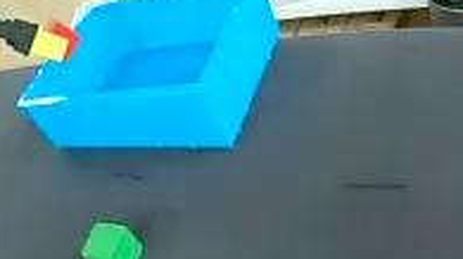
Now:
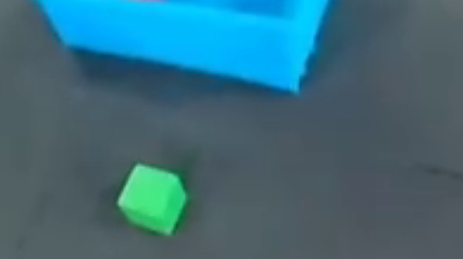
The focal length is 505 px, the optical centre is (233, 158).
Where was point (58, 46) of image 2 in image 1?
[49, 149]
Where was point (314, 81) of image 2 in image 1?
[252, 134]
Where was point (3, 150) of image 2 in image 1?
[10, 235]
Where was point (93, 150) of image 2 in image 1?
[76, 224]
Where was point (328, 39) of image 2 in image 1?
[265, 98]
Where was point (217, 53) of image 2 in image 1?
[164, 127]
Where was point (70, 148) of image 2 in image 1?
[59, 225]
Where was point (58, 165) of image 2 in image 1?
[50, 239]
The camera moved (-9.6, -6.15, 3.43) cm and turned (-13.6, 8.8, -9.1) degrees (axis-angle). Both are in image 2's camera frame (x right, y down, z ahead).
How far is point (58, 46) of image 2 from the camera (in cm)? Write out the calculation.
In image 1: (49, 149)
Lens distortion: too large to triangulate
Depth by eye ≈ 42.7 cm
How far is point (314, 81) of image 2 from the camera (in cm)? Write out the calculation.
In image 1: (252, 134)
Lens distortion: small
Corrected for the turn = (252, 134) rotated by (13.6, -8.8, 9.1) degrees = (187, 7)
Parallax in x = 187 - 314 = -127 px
Pixels from centre = 187 - 233 = -46 px
Depth = (focal length · move right - pixels from centre · move ahead) / parallax = (505 · (-9.6) - (-46) · 3.43) / (-127) = (-4848 - (-157.78)) / (-127) = -4690.22 / (-127) = 36.9 cm
